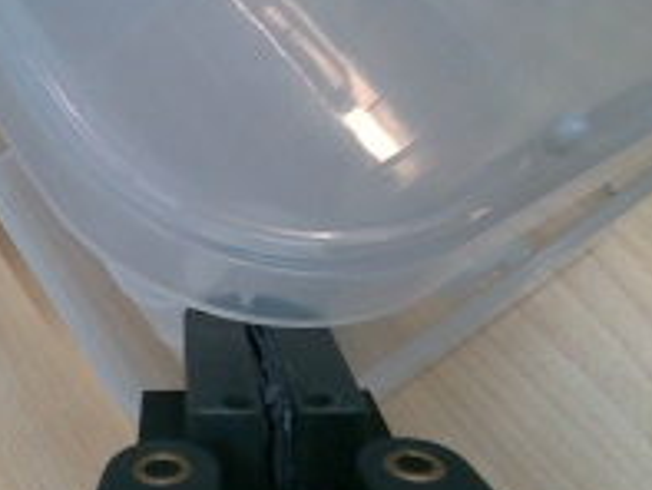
Less than 52 cm between the lens and pixel (415, 395)? (Y/N)
Answer: Y
Less than 41 cm between the lens and pixel (557, 428)? (Y/N)
Answer: Y
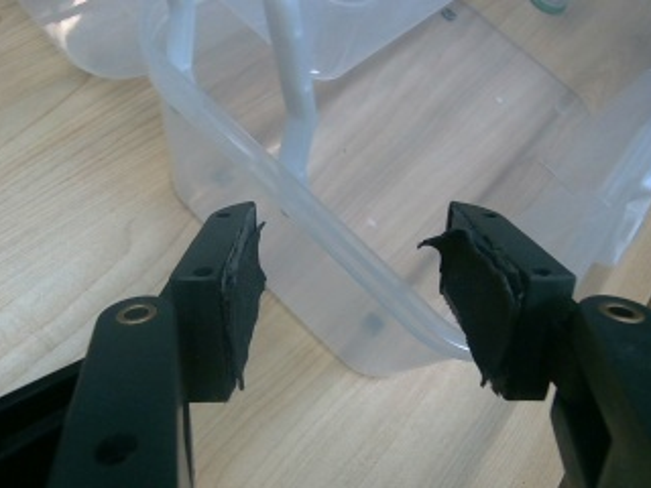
Less than 20 cm between the lens and pixel (383, 51)? (Y/N)
Answer: N
Less than 30 cm between the lens and pixel (296, 324)? (Y/N)
Answer: Y
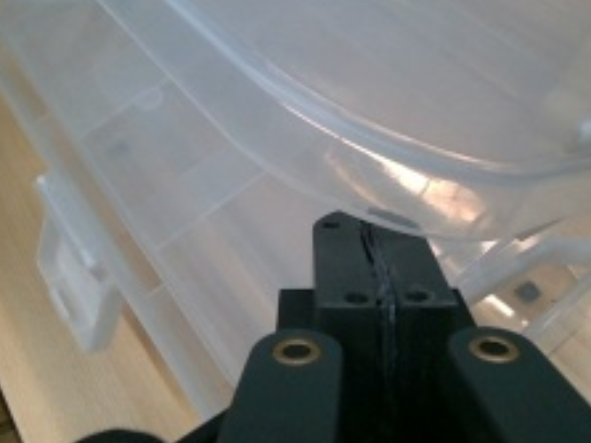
Less than 18 cm between the lens and pixel (83, 229)? (Y/N)
Answer: N
Less than 15 cm between the lens and pixel (385, 248)? (Y/N)
Answer: Y
